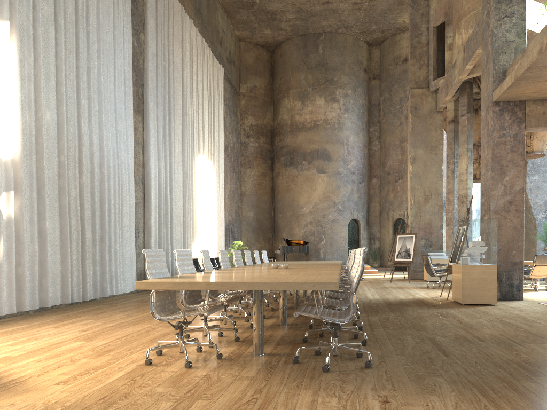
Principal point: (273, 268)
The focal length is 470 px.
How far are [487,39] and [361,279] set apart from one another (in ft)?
26.0

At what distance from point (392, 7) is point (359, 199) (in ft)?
28.0

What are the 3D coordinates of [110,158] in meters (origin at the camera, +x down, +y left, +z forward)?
(-2.37, 3.49, 10.08)

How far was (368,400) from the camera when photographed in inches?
122

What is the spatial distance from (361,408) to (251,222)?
21.4 meters

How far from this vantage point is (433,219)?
16.0m

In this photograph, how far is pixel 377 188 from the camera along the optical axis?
80.1 ft

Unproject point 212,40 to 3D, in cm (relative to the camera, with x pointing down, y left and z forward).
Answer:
(-905, 243, 1862)

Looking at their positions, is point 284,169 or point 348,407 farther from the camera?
point 284,169

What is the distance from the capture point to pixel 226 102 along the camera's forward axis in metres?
20.9

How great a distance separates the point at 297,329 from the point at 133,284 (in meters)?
6.41

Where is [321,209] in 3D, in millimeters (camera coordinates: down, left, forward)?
(-2907, -2337, 22949)

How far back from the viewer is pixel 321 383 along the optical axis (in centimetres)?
351

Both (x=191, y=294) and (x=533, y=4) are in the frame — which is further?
(x=533, y=4)

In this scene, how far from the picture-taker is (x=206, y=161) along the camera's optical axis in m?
17.3

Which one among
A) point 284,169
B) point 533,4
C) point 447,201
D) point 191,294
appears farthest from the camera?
point 284,169

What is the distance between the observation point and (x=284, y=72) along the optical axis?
2359 cm

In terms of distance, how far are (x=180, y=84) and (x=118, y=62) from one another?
418cm

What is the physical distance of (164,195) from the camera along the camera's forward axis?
13064 mm

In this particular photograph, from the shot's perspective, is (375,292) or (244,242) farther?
(244,242)

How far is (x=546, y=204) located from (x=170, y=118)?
39.4 feet

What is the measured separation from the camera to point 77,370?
13.0 ft

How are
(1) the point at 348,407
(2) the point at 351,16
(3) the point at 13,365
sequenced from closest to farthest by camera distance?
(1) the point at 348,407 → (3) the point at 13,365 → (2) the point at 351,16
